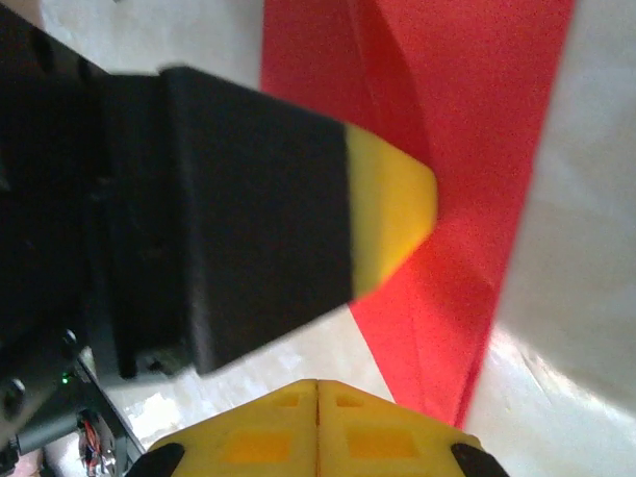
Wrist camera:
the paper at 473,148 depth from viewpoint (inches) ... 3.9
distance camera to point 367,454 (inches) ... 2.7
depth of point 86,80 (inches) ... 3.1
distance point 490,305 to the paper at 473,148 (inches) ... 1.6
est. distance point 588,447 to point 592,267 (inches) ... 1.7
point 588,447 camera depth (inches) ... 3.7
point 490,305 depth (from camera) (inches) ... 4.1
